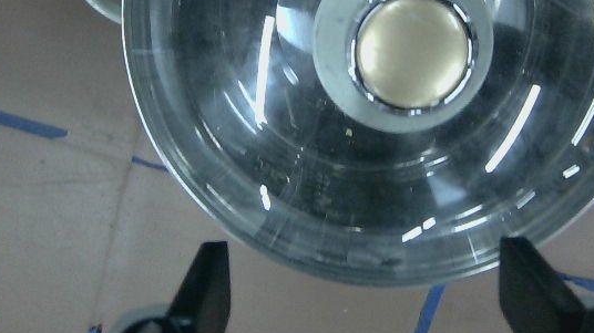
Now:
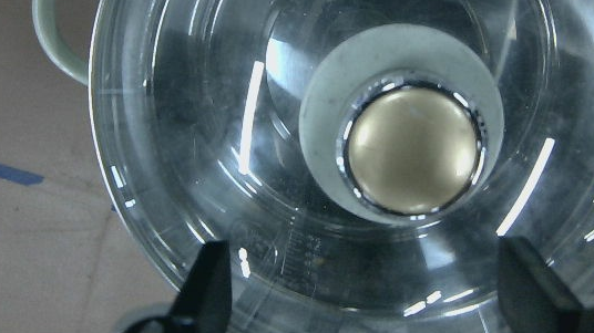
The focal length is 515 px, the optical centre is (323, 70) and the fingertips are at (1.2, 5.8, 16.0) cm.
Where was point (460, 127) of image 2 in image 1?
[453, 29]
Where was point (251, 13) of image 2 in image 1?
out of view
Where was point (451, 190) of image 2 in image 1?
[446, 85]
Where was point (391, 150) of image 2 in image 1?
[393, 50]
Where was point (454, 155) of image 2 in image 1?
[449, 53]
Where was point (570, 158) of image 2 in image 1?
[553, 103]
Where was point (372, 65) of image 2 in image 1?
out of view
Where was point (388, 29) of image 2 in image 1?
out of view
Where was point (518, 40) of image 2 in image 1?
out of view
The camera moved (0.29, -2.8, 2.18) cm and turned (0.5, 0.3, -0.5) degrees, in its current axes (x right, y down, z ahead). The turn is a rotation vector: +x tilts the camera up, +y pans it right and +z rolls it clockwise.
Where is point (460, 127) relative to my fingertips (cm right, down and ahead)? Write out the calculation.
Same point in image 1: (453, 29)
Lens distortion: small
With the camera's turn undone = (453, 29) rotated by (-0.5, -0.3, 0.5) degrees = (450, 35)
Disparity in y = 35 - 127 = -92 px
Pixels from centre = 35 - 70 = -35 px
Depth = (focal length * move down - pixels from centre * move ahead) / disparity = (515 * (-2.8) - (-35) * 2.18) / (-92) = (-1442 - (-76.3)) / (-92) = -1365.7 / (-92) = 14.8 cm
Right of the camera = (x - centre x) * depth / focal length = (460 - 323) * 14.8 / 515 = 3.9 cm
Down from the camera = (y - centre y) * depth / focal length = (127 - 70) * 14.8 / 515 = 1.6 cm
Offset = (right, down, depth) - fingertips = (3.9, 1.6, 14.8) - (1.2, 5.8, 16.0) = (2.7, -4.2, -1.2) cm
Is that point where the fingertips would close? no
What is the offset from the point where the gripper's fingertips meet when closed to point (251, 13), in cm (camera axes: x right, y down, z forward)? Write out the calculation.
Same point in image 1: out of view, so can't triangulate
Estimated depth: about 28.0 cm
Right of the camera = (x - centre x) * depth / focal length = (251 - 323) * 28.0 / 515 = -3.9 cm
Down from the camera = (y - centre y) * depth / focal length = (13 - 70) * 28.0 / 515 = -3.1 cm
Offset = (right, down, depth) - fingertips = (-3.9, -3.1, 28.0) - (1.2, 5.8, 16.0) = (-5.1, -8.9, 12.0) cm
Is that point where the fingertips would close? no
